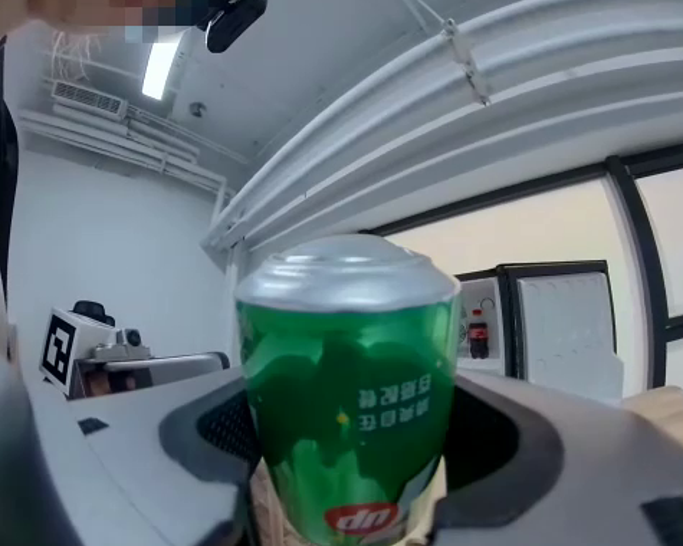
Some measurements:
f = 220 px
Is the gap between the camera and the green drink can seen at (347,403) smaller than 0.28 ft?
Yes.
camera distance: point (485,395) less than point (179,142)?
Yes.
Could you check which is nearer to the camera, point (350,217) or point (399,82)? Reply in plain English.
Point (399,82) is closest.
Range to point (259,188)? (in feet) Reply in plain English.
Somewhere near 4.7 ft.
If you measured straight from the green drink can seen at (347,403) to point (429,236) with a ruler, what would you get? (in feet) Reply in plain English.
I'd say 4.8 ft.
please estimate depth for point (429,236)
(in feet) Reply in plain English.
It's 4.5 ft away.
